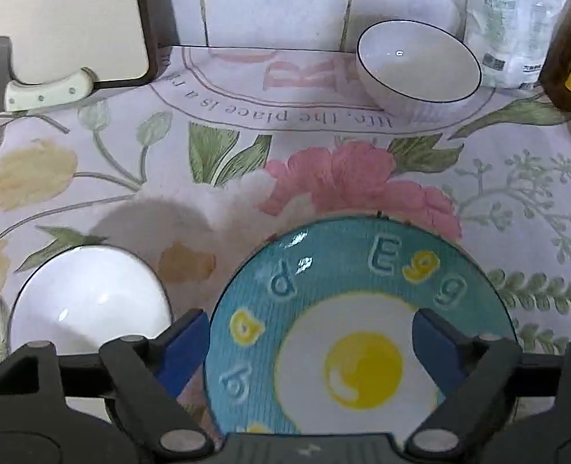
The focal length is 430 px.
Which of these is closer to the viewer: the point at 445,269 or the point at 336,173?
A) the point at 445,269
B) the point at 336,173
A
Taking 10 cm as the threshold, is the point at 451,443 beyond it from the camera?
A) No
B) Yes
A
Say the depth of the point at 89,191.
A) 133.8 cm
B) 86.1 cm
C) 55.4 cm
D) 35.6 cm
D
For my depth test, please say which of the point at 352,383 and the point at 293,148 is the farther object.
A) the point at 352,383
B) the point at 293,148
B
how far is the point at 451,443 from the point at 293,148 in real life
A) 17.8 cm
B) 33.9 cm
B
What depth would a depth sensor at the camera report for the point at 322,251?
A) 56.2 cm
B) 29.3 cm
C) 206.1 cm
D) 107.6 cm
B
